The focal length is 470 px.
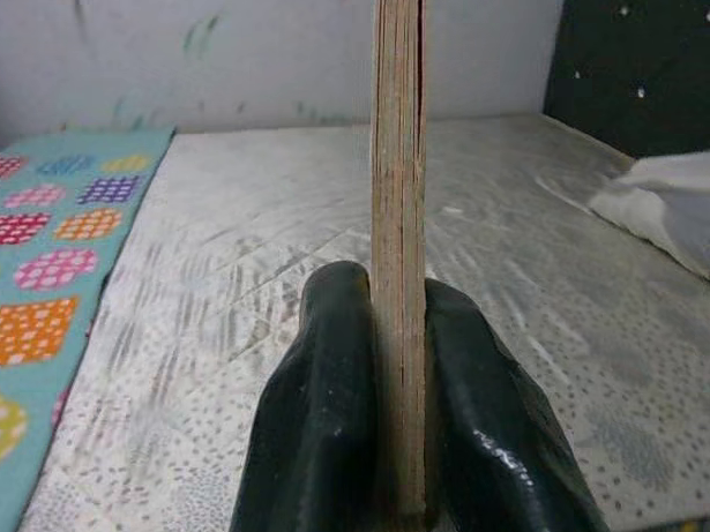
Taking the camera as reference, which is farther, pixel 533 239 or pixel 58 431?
pixel 533 239

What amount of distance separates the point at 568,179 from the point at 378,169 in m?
1.193

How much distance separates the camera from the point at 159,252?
83.5 centimetres

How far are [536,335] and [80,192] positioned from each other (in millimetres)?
976

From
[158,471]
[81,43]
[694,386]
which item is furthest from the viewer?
[81,43]

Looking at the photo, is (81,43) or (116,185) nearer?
(116,185)

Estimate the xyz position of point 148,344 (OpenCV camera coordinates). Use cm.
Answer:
(-28.0, 10.7, 63.5)

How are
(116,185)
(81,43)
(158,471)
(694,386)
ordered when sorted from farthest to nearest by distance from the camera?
(81,43) > (116,185) > (694,386) > (158,471)

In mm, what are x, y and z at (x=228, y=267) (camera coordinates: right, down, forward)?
(-215, 2, 796)

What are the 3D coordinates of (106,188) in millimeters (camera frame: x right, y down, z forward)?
(-559, -175, 1052)

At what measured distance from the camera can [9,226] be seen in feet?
2.941

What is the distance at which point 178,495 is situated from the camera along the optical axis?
0.454 meters

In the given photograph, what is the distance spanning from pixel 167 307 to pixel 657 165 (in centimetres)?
92.9

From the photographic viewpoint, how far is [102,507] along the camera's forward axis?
44.5 cm

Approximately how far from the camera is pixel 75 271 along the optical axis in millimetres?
774

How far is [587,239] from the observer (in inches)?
35.23

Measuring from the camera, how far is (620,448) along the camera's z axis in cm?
50.0

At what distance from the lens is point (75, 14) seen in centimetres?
124.3

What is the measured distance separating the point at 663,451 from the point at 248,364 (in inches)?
19.07

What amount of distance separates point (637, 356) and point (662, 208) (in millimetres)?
347

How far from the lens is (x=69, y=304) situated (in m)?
0.699

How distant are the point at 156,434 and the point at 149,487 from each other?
6.3 centimetres

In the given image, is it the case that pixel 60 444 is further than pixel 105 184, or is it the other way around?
pixel 105 184
